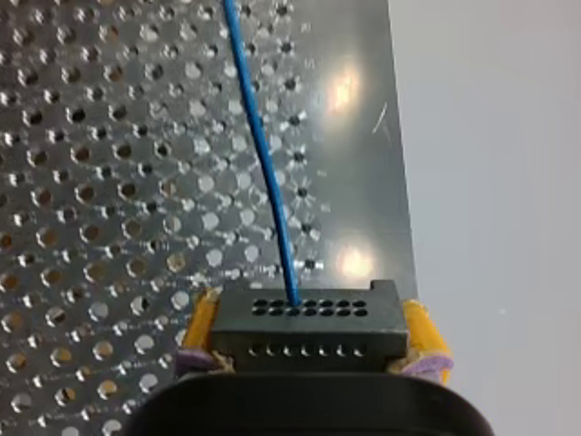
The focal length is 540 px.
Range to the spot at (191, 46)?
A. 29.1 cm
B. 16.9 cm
A
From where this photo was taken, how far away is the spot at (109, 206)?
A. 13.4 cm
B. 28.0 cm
B
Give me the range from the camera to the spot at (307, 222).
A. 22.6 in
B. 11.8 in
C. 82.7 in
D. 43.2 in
B
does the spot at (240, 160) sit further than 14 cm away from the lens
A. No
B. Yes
B
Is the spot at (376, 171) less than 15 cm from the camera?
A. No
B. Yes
A
